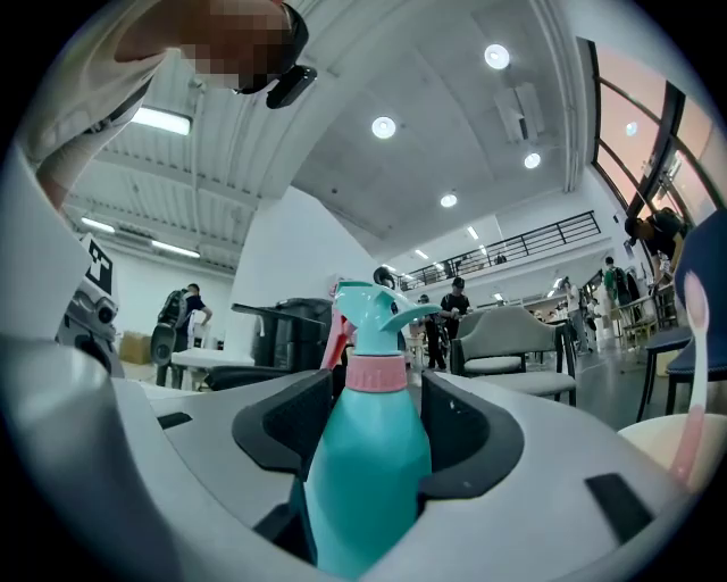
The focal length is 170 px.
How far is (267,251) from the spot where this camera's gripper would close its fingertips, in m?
2.080

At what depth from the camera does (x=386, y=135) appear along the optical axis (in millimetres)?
3178

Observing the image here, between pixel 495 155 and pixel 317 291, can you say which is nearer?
pixel 317 291

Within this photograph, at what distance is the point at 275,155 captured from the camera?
154.2 centimetres

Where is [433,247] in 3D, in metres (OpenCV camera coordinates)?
(2.750, -1.851, 7.248)

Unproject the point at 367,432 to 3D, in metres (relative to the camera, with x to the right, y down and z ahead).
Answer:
(-0.002, 0.072, 0.071)

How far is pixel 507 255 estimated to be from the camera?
4.551m

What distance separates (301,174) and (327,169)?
822 mm

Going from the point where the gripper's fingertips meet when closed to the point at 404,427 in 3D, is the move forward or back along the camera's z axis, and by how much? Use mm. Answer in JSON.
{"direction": "back", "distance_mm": 33}

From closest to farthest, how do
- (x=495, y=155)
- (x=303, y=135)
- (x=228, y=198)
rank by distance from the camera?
(x=303, y=135) < (x=228, y=198) < (x=495, y=155)

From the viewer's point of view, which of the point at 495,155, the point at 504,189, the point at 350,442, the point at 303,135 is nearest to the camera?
the point at 350,442

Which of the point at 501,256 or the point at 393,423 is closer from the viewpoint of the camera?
the point at 393,423

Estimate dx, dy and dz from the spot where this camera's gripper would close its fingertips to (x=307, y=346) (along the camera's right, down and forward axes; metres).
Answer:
(-0.060, 0.007, 0.063)

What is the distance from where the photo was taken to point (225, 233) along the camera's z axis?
109.26 inches

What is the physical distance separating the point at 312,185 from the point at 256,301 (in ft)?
16.190

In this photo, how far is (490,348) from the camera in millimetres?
775

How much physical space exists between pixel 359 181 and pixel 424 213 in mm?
2945

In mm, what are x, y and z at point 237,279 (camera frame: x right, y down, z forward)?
(-1363, -102, 1503)

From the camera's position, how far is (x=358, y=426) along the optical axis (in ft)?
0.243

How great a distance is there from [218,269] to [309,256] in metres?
2.637

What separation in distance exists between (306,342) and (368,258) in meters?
4.135

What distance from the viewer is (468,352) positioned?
0.780 meters

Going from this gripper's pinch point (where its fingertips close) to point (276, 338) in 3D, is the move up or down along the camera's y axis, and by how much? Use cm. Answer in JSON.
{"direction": "down", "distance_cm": 44.8}

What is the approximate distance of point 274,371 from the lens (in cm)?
14.8

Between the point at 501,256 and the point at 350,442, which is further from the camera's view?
the point at 501,256

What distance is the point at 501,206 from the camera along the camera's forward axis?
4673 mm

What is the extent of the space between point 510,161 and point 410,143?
3.219 metres
